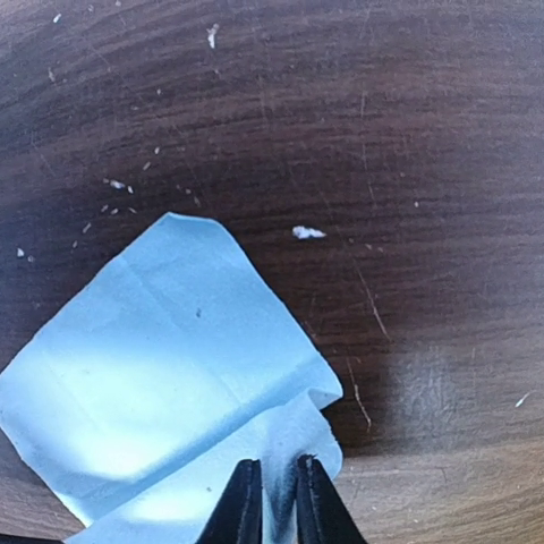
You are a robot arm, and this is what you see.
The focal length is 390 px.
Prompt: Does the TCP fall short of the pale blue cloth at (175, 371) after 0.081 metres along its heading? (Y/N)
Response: N

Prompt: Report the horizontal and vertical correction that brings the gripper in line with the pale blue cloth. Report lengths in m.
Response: left: 0.03 metres, then up: 0.01 metres

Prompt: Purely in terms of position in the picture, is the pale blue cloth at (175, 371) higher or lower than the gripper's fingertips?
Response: higher

